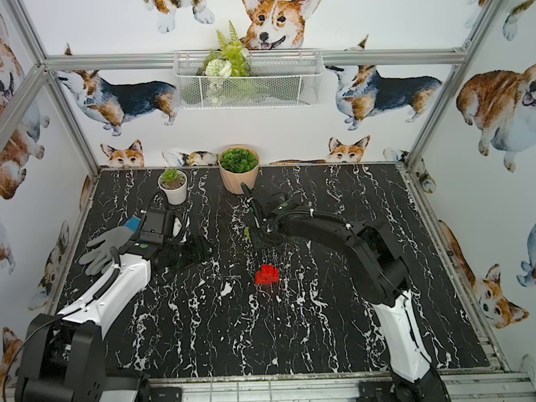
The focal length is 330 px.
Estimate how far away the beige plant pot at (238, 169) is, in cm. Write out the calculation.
Physical size ≈ 13.1 cm
Endpoints: (218, 169), (258, 169)
Size in the image = 258 − 218 = 40 px
Distance from the camera = focal length × physical size / size in the image = 330 × 13.1 / 40 = 108.1 cm
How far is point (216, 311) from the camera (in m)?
0.90
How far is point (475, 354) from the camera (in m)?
0.82
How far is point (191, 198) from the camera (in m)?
1.15
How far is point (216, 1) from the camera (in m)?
0.86
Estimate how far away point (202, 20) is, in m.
0.89
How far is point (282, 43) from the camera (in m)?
0.94
